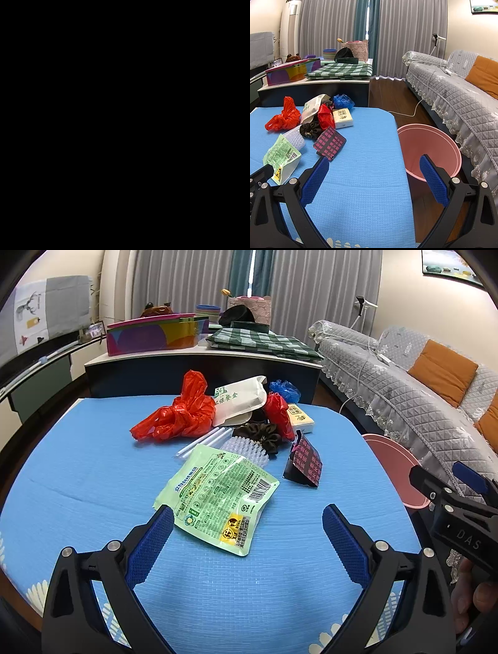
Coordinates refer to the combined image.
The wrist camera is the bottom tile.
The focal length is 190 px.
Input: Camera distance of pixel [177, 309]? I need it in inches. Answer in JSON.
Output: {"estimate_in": 62.4}
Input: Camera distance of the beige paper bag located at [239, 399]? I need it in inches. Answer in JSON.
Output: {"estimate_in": 12.0}
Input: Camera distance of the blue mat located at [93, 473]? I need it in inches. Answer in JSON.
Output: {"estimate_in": 8.2}
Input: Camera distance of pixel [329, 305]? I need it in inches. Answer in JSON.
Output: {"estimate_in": 62.5}
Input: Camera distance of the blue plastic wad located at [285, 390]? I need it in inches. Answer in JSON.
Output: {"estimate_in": 13.6}
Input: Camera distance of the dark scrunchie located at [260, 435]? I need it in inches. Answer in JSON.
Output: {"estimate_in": 10.6}
